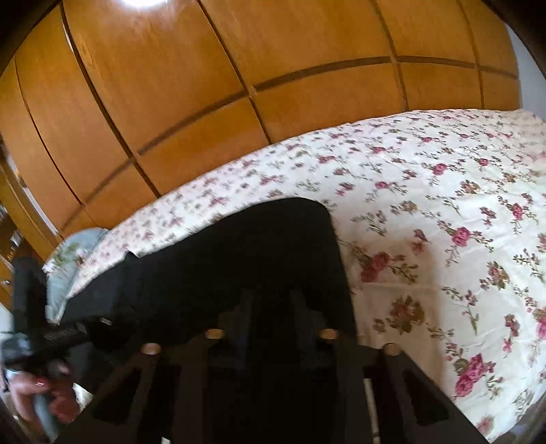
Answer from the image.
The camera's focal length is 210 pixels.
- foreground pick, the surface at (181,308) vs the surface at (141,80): the surface at (181,308)
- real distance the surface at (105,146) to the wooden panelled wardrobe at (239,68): 46 cm
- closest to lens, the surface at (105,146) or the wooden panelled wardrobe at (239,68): the wooden panelled wardrobe at (239,68)
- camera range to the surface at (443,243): 13 cm
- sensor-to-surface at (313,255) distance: 15 cm
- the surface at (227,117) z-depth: 44 cm
